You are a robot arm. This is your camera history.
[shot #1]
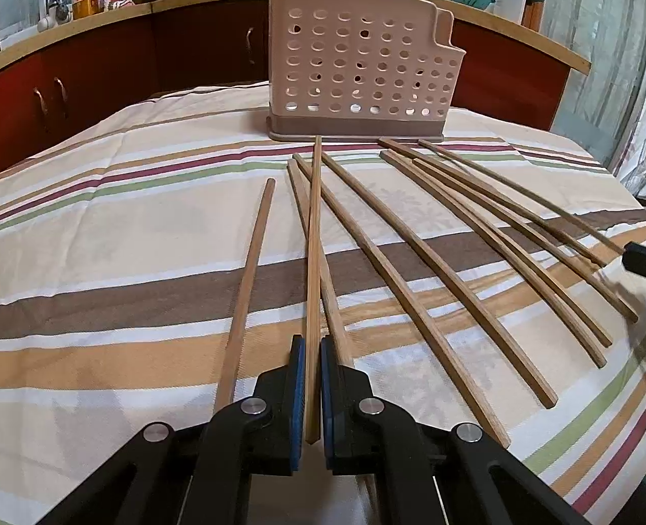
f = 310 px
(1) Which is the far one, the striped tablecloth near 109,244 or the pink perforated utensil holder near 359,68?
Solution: Looks like the pink perforated utensil holder.
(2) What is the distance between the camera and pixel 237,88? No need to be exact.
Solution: Close to 42 cm.
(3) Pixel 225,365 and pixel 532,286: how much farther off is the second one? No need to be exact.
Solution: Estimated 5 cm.
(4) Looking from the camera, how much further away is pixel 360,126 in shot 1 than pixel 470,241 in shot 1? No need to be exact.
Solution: Pixel 360,126 in shot 1 is farther by 7 cm.
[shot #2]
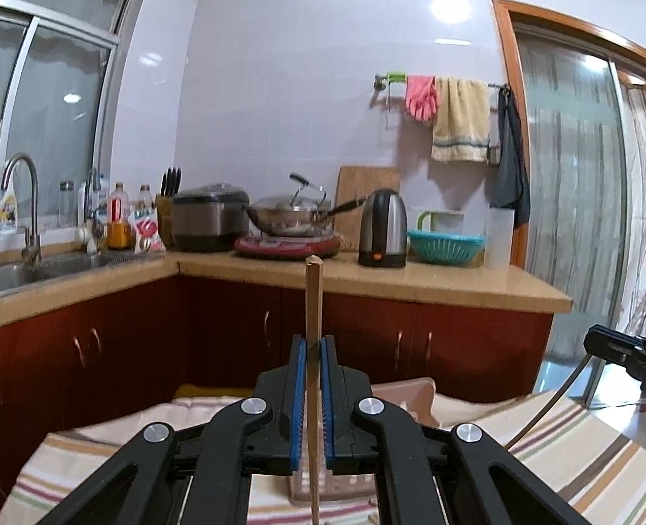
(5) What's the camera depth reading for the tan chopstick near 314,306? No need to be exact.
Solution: That's 11 cm.
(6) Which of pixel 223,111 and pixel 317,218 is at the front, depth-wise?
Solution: That would be pixel 317,218.
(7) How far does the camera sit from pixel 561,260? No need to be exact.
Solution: Its depth is about 129 cm.
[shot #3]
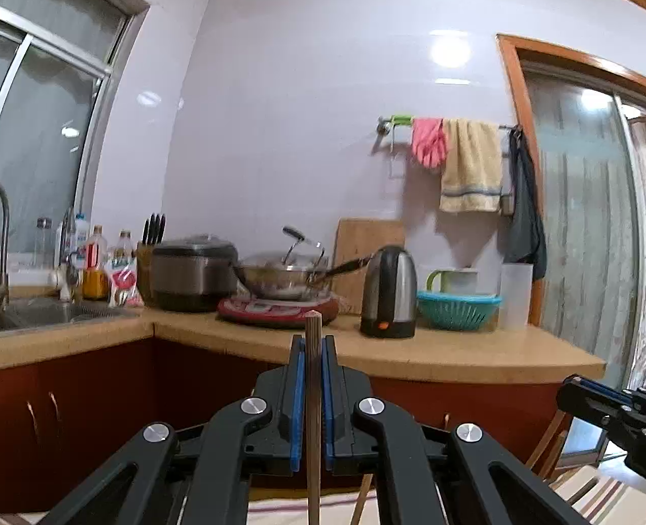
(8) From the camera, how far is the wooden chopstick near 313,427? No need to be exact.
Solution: Roughly 11 cm from the viewpoint.
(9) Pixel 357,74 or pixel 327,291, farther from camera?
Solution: Pixel 357,74 is more distant.
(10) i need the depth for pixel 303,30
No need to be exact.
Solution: The camera is 129 cm from pixel 303,30.
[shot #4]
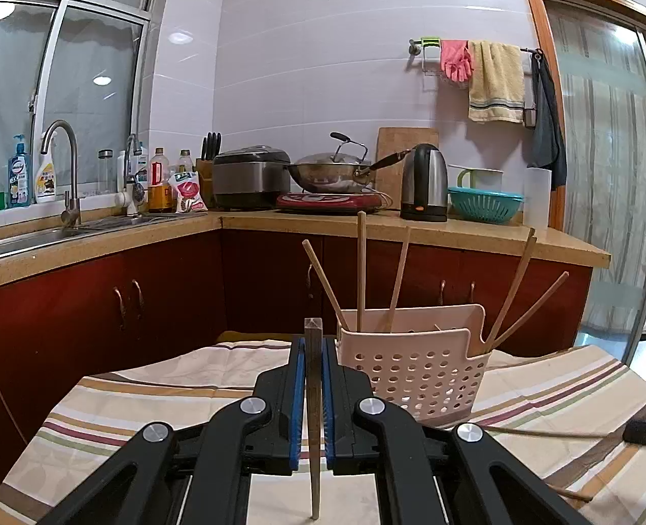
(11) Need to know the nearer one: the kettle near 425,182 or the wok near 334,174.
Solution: The kettle is closer.
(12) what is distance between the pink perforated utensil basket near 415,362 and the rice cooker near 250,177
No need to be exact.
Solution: ~92 cm
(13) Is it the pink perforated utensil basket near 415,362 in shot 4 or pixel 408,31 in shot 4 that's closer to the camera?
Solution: The pink perforated utensil basket near 415,362 in shot 4 is nearer.
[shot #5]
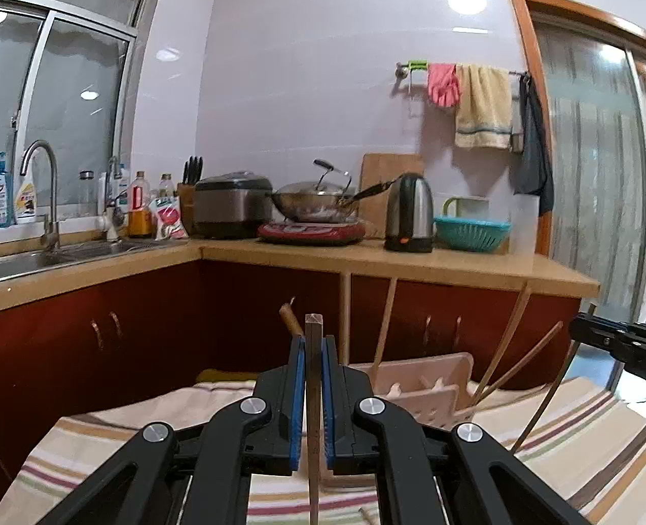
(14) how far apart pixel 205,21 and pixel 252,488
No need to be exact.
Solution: Close to 217 cm.
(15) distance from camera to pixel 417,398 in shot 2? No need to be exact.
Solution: Close to 36 cm.
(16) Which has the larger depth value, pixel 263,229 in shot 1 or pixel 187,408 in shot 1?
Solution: Pixel 263,229 in shot 1, I'd say.
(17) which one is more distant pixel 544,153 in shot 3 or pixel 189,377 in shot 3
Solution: Pixel 544,153 in shot 3, I'd say.
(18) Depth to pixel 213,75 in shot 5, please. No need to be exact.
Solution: Estimated at 148 cm.
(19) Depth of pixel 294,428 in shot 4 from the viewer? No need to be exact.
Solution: I'd estimate 7 cm.
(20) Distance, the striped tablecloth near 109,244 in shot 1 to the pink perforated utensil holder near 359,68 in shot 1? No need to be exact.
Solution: It's about 23 cm.
